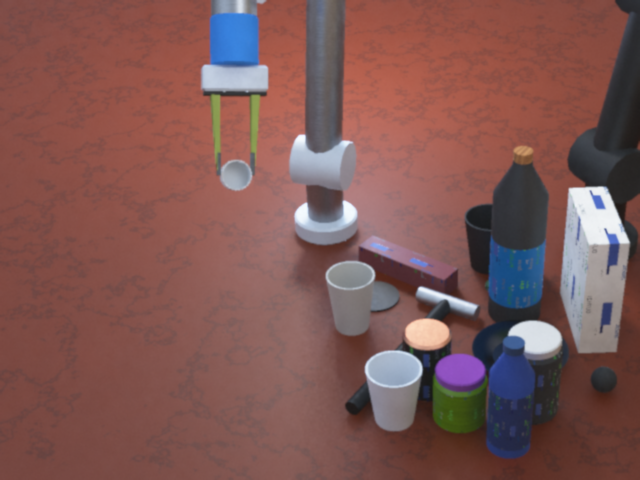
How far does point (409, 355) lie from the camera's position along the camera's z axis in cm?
167.8

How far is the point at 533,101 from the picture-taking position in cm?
256.4

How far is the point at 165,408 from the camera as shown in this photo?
5.740 ft

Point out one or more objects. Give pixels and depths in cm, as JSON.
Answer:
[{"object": "bottle", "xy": [518, 241], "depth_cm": 178.3}, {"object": "cup", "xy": [394, 399], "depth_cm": 163.6}]

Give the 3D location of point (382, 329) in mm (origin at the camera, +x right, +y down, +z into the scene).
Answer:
(105, 150, 1889)

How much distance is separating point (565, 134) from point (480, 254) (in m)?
0.568

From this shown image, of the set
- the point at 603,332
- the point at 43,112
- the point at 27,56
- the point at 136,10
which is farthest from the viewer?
the point at 136,10

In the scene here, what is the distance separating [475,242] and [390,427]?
43.5 cm

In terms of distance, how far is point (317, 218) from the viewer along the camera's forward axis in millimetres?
2109

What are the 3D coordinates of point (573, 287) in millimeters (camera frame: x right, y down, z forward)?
(412, 77, 1832)

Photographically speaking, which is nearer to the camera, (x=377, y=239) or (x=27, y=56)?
(x=377, y=239)

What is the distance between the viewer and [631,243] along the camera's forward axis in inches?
79.01

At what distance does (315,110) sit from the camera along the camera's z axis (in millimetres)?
2005

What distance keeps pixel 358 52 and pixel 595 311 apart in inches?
49.78

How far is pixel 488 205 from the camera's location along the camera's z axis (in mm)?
2012

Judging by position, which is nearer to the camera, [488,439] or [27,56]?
[488,439]

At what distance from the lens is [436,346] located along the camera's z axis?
65.89 inches

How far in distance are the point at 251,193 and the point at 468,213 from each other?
1.623 feet
